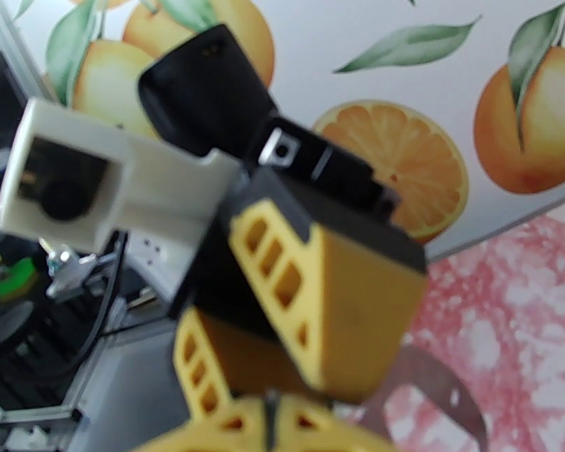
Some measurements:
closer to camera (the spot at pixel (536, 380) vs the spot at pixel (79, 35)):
the spot at pixel (536, 380)
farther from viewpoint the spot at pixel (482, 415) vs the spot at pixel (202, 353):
the spot at pixel (482, 415)
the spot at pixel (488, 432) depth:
435 millimetres
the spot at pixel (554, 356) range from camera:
465 millimetres
